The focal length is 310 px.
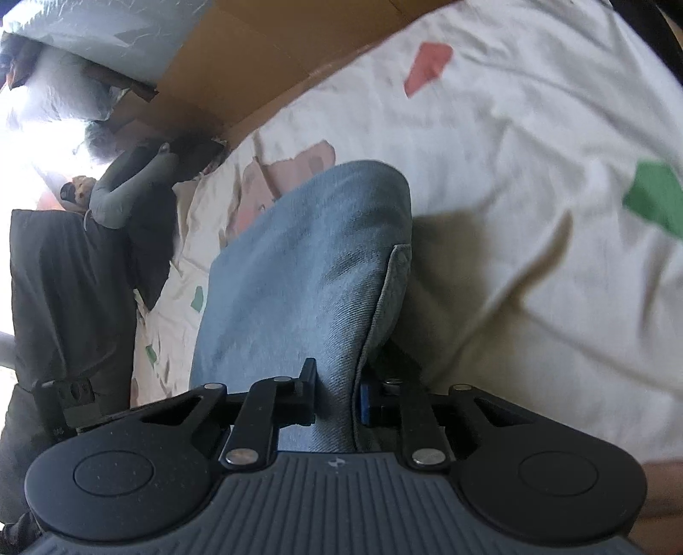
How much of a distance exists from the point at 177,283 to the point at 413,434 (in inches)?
22.53

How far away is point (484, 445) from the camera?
0.06 m

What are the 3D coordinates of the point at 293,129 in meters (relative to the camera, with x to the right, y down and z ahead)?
(-0.068, -0.221, 0.398)

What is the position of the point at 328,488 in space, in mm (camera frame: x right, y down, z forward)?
(-2, 36, 48)

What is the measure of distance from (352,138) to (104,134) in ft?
2.42

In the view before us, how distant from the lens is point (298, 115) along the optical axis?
0.40 m

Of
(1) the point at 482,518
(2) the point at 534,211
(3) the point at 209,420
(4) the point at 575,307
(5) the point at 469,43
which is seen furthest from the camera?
(5) the point at 469,43

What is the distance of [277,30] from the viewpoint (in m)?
0.36

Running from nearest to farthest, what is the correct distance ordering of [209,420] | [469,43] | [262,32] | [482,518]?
[482,518] < [209,420] < [469,43] < [262,32]

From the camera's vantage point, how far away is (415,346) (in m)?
0.20

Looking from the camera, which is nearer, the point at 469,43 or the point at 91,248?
the point at 469,43

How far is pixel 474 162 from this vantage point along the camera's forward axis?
0.670 ft

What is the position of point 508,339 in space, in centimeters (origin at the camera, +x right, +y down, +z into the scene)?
(9.5, 3.0, 16.1)

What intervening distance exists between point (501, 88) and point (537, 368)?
0.695ft

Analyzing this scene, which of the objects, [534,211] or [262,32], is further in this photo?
[262,32]

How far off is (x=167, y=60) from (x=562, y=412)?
0.79 metres

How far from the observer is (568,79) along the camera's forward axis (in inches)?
5.82

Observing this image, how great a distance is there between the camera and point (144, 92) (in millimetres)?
520

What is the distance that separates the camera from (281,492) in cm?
4.6

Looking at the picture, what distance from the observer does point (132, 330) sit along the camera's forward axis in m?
0.70

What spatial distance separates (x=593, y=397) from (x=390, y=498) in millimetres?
146

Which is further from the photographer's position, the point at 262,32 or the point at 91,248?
the point at 91,248

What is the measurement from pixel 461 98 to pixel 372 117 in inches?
4.01
